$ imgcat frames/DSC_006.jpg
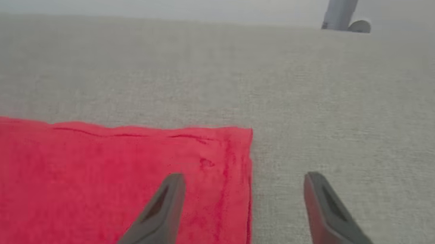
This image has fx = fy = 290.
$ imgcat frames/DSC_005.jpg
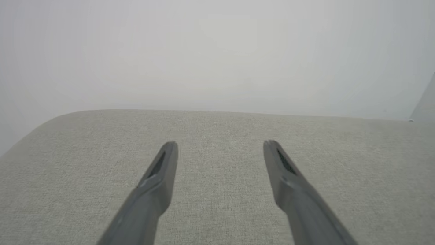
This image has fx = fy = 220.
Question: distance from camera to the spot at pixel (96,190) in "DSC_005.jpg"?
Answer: Somewhere near 0.266 m.

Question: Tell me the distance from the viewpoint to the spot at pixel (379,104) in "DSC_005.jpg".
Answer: The depth is 0.684 m.

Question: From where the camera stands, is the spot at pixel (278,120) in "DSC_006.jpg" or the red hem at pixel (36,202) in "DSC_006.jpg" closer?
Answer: The red hem at pixel (36,202) in "DSC_006.jpg" is the nearer one.

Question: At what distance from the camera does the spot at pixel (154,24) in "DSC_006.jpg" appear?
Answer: 0.331 m, roughly.

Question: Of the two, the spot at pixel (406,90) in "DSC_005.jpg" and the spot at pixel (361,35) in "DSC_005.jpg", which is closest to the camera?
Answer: It's the spot at pixel (361,35) in "DSC_005.jpg".

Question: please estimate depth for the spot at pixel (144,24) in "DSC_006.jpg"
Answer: The depth is 0.332 m.

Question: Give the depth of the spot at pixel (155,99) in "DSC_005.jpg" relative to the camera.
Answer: Estimated at 0.626 m.

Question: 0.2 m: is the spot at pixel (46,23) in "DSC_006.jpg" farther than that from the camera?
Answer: Yes.

